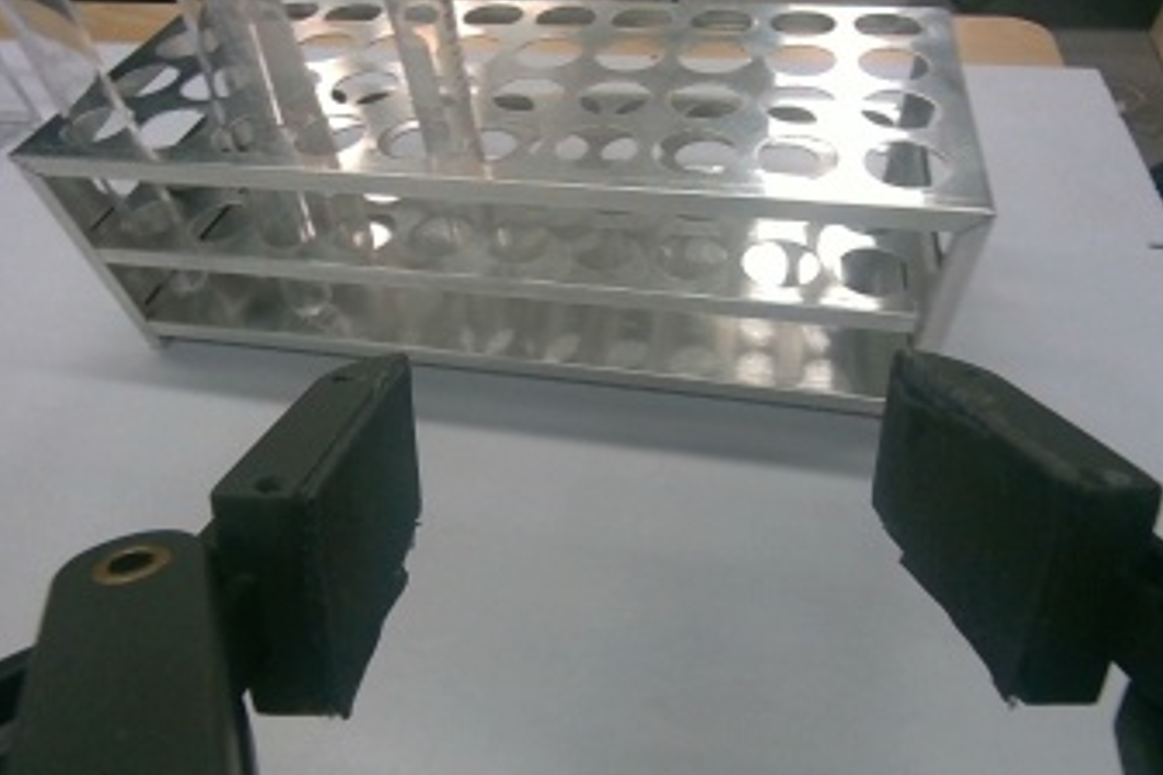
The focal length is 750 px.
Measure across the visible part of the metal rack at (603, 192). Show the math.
Actual size: about 23.9 cm
Edge pixels: (35, 183), (986, 212)
Size in pixels = sqrt((986 - 35)^2 + (212 - 183)^2) = 951 px
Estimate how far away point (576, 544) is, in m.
0.195
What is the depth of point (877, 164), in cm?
17.1
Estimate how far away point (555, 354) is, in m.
0.216
